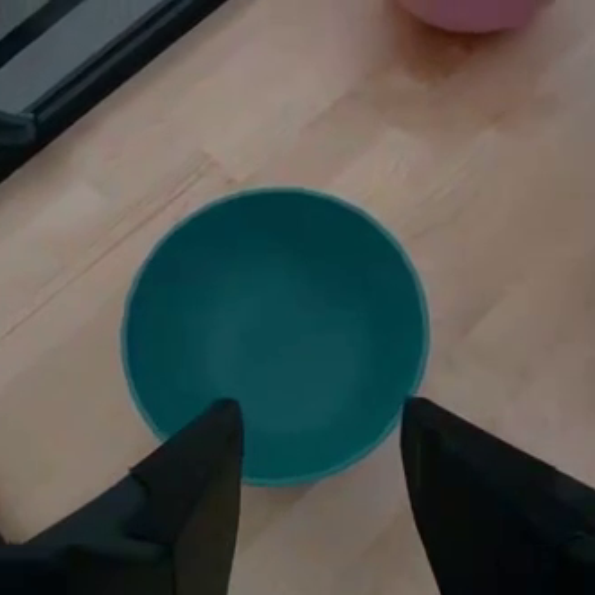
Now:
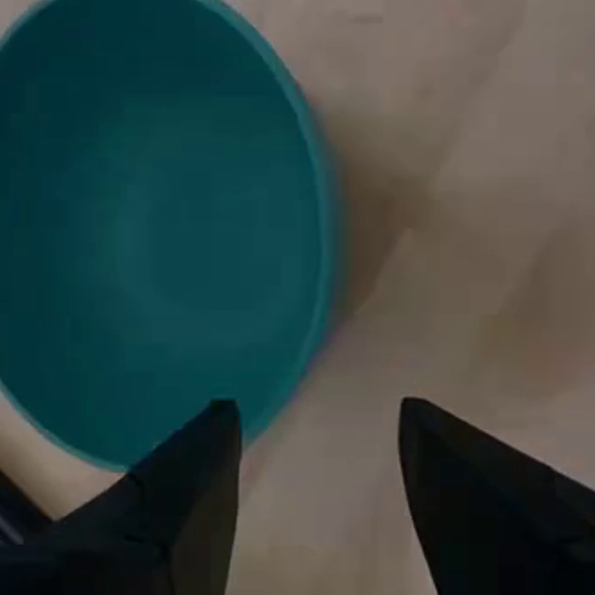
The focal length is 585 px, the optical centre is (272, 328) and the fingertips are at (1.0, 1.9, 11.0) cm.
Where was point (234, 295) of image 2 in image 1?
[290, 403]
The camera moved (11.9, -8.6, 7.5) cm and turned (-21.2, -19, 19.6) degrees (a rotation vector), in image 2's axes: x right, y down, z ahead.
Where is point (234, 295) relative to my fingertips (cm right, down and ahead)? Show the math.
Same point in image 1: (290, 403)
Lens distortion: small
With the camera's turn undone = (290, 403) rotated by (21.2, 19, -19.6) degrees = (483, 135)
Disparity in x = 483 - 234 = 249 px
Pixels from centre = 483 - 272 = 211 px
Depth = (focal length * move right - pixels from centre * move ahead) / disparity = (585 * 11.9 - 211 * 7.5) / 249 = (6961.5 - 1582.5) / 249 = 5379 / 249 = 21.6 cm
Right of the camera = (x - centre x) * depth / focal length = (234 - 272) * 21.6 / 585 = -1.4 cm
Down from the camera = (y - centre y) * depth / focal length = (295 - 328) * 21.6 / 585 = -1.2 cm
From the fingertips = (right, down, depth) - fingertips = (-1.4, -1.2, 21.6) - (1.0, 1.9, 11.0) = (-2.4, -3.1, 10.6) cm
Would the fingertips close on that exact spot? no
